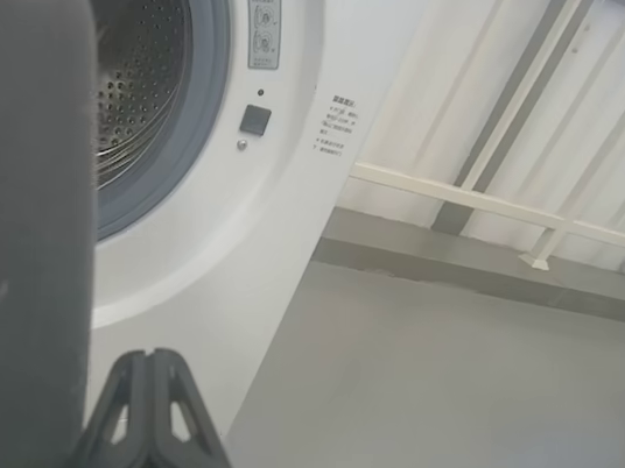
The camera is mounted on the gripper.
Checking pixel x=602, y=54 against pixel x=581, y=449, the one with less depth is pixel x=581, y=449.
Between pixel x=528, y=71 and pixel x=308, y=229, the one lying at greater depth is pixel x=528, y=71.
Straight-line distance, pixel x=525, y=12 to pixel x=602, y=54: 0.2 meters.
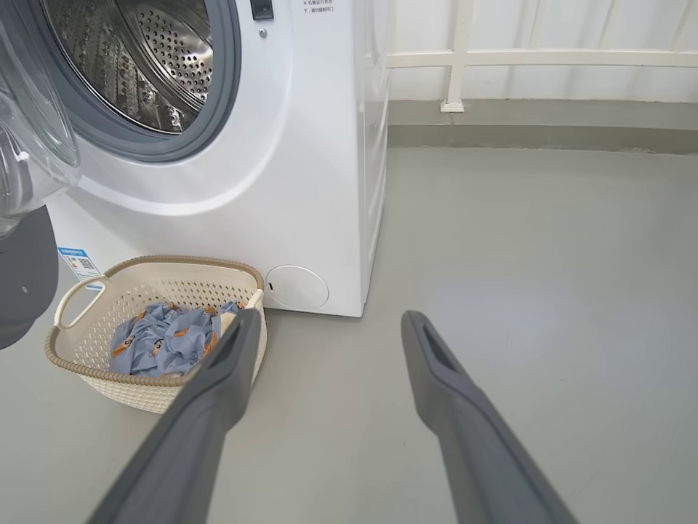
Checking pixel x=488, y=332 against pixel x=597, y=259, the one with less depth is pixel x=488, y=332.
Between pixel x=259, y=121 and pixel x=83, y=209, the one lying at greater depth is pixel x=83, y=209.
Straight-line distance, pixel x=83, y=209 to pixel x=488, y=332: 0.7 meters.
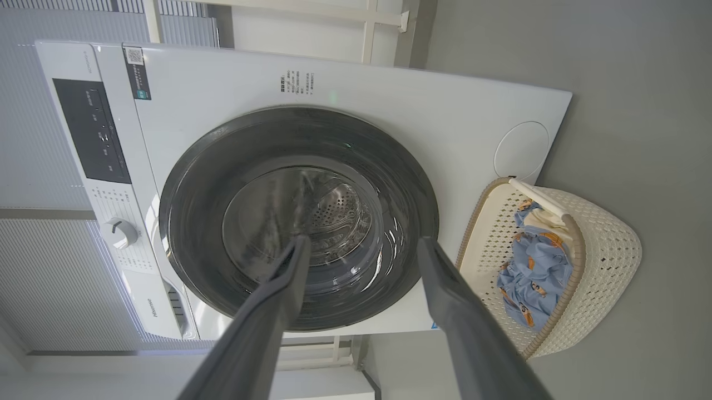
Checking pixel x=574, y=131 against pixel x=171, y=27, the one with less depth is pixel x=574, y=131.
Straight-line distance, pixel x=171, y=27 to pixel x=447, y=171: 1.2 meters.
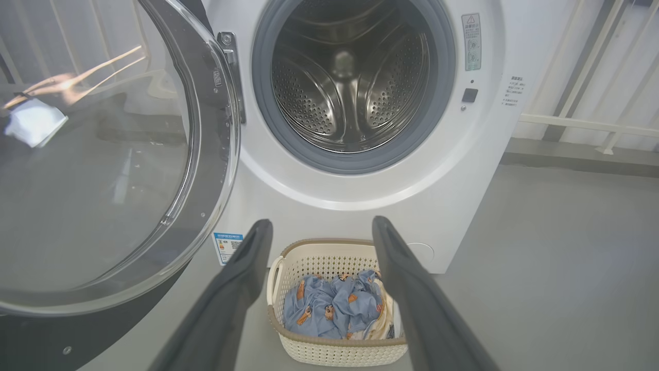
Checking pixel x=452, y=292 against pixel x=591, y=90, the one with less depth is pixel x=452, y=292.
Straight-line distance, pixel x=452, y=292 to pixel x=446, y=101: 0.4 meters.
